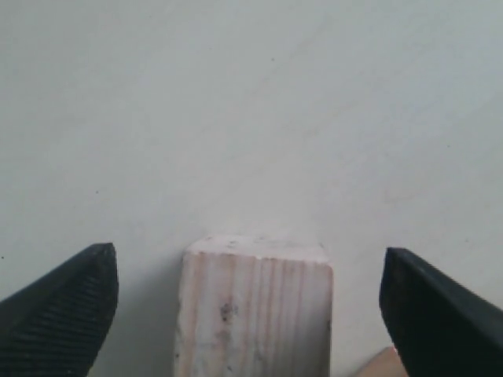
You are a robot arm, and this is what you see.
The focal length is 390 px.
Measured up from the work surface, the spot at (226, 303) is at 50 millimeters.
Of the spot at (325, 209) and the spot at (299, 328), the spot at (325, 209) is lower.
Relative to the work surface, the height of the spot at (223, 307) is 50 millimeters.
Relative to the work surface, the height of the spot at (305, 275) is 49 millimeters.
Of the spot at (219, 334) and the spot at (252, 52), the spot at (252, 52) is lower.
